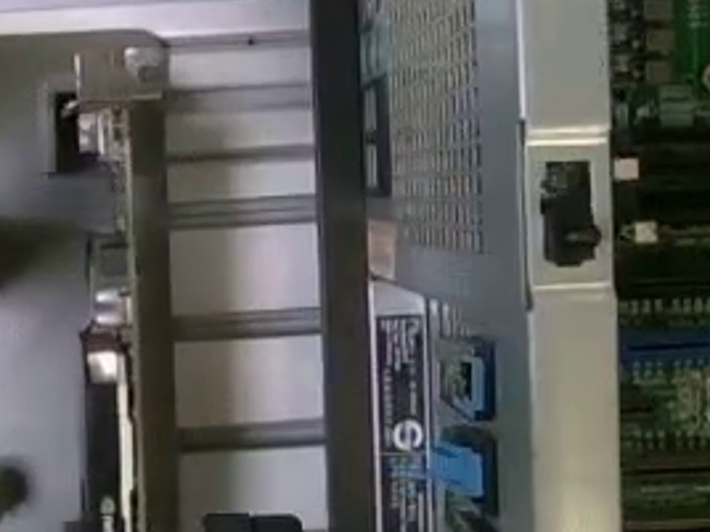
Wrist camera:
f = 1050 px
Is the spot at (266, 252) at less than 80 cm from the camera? Yes
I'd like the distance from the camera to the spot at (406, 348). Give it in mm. 359
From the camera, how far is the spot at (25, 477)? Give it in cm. 34.8
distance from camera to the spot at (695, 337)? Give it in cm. 37.1
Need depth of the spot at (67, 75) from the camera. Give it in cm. 31.3
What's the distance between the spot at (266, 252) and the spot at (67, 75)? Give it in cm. 9.5
